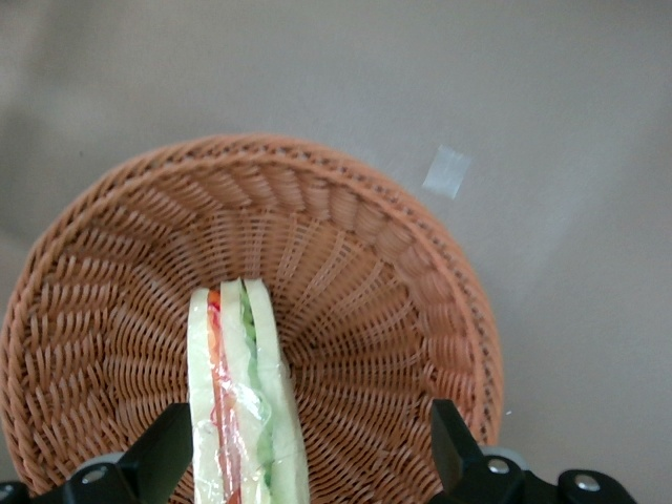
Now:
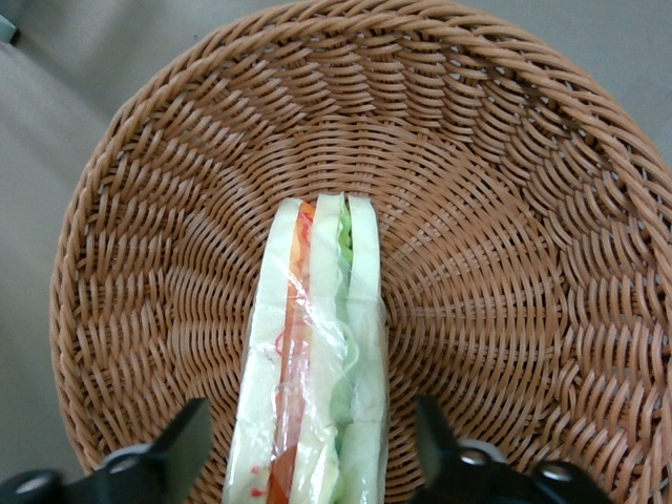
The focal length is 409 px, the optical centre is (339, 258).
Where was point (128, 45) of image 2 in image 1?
[15, 165]
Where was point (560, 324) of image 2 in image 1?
[417, 338]
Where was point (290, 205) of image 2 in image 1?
[199, 296]
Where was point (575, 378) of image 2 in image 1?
[433, 373]
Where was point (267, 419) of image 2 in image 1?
[215, 476]
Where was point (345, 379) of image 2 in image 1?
[265, 432]
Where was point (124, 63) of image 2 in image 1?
[15, 182]
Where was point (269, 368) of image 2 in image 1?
[210, 438]
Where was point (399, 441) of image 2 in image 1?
[322, 448]
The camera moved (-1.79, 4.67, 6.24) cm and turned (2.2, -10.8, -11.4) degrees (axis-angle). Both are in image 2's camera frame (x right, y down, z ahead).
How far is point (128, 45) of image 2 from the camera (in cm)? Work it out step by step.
Same point in image 1: (15, 165)
Lens distortion: small
With the camera's turn undone = (15, 165) rotated by (-2.2, 10.8, 11.4) degrees = (147, 143)
Shift in y = 143 - 45 = 98 px
Pixels from centre = 143 - 258 = -115 px
Depth = (focal length * move down - pixels from centre * move ahead) / shift = (409 * 4.67 - (-115) * 6.24) / 98 = (1910.03 - (-717.6)) / 98 = 2627.63 / 98 = 26.8 cm
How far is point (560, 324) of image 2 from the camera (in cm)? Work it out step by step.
Same point in image 1: (417, 338)
Lens distortion: small
With the camera's turn undone = (417, 338) rotated by (-2.2, 10.8, 11.4) degrees = (481, 382)
Shift in x = 481 - 560 = -79 px
Pixels from centre = 481 - 339 = 142 px
Depth = (focal length * move right - pixels from centre * move ahead) / shift = (409 * (-1.79) - 142 * 6.24) / (-79) = (-732.11 - 886.08) / (-79) = -1618.19 / (-79) = 20.5 cm
